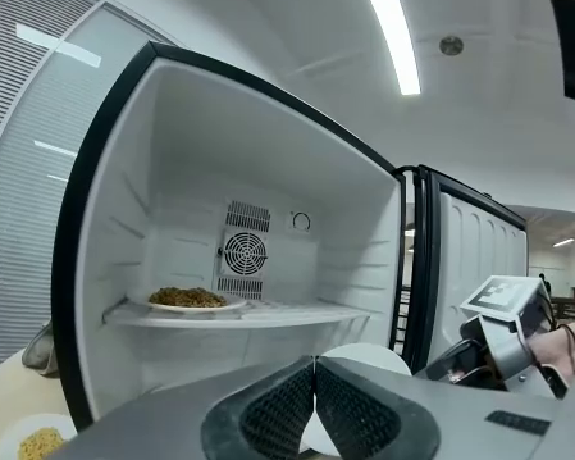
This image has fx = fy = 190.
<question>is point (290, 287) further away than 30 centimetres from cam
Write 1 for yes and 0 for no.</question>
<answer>1</answer>
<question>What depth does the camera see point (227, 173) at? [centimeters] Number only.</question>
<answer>34.3</answer>
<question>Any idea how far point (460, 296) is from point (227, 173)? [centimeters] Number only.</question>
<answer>46.9</answer>
